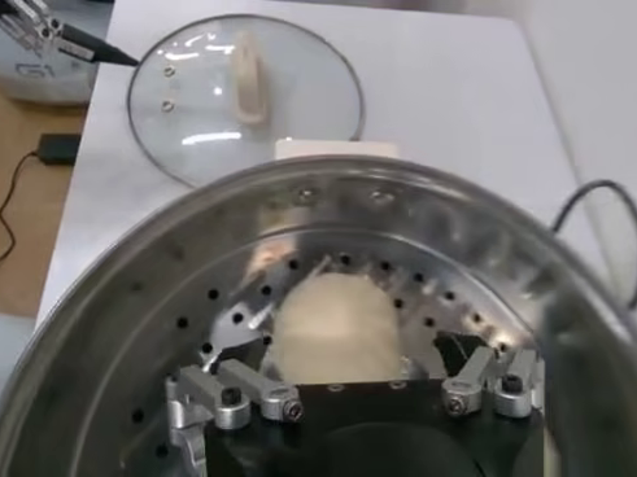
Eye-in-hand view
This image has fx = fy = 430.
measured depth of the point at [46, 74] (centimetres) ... 133.8
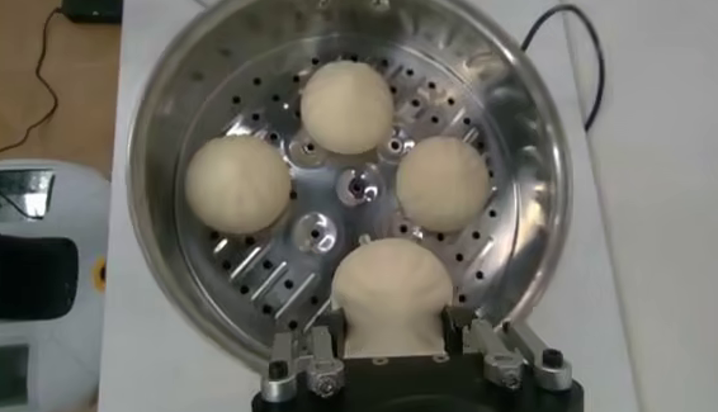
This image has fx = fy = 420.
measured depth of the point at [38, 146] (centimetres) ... 121.5
